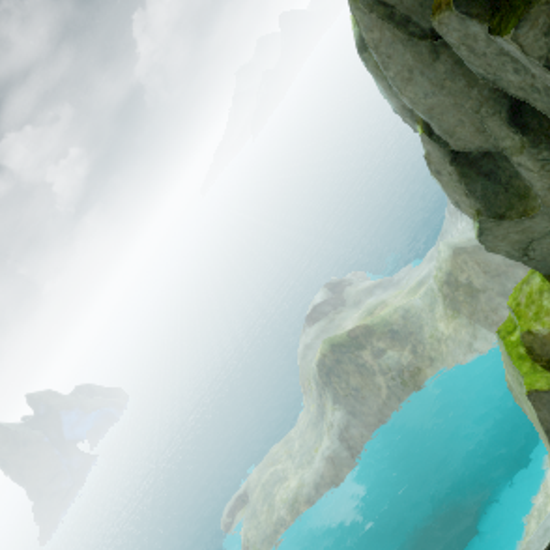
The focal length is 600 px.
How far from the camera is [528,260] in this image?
12.6 metres

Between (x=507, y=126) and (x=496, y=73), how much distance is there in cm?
118

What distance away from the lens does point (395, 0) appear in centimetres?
876

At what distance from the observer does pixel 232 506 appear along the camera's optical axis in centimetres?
6699

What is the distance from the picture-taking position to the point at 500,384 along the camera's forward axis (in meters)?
41.7

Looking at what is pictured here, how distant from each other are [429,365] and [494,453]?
33.6 feet

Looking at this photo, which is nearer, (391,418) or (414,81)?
(414,81)

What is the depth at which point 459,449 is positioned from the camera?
43087mm

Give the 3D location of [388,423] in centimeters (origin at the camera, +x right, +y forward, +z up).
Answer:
(1020, 5059, -1325)

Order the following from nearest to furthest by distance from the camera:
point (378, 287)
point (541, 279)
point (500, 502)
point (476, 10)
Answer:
point (476, 10) < point (541, 279) < point (500, 502) < point (378, 287)

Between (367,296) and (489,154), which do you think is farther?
(367,296)

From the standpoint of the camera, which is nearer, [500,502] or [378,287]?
[500,502]

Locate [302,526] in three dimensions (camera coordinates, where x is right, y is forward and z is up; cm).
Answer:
(273, 5293, -2343)

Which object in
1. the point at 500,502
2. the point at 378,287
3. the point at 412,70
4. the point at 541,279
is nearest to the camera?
the point at 412,70

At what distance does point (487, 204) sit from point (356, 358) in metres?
42.8

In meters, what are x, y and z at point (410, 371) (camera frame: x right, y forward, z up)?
(11.99, 50.06, -8.51)

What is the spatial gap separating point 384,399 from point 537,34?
154ft

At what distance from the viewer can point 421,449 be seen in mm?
47111

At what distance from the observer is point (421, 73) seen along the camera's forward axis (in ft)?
30.3

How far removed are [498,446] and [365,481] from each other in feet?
43.8

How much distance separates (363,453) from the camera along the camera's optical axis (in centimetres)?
5075

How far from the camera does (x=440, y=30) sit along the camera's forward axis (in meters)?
7.99

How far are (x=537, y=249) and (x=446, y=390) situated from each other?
123 feet
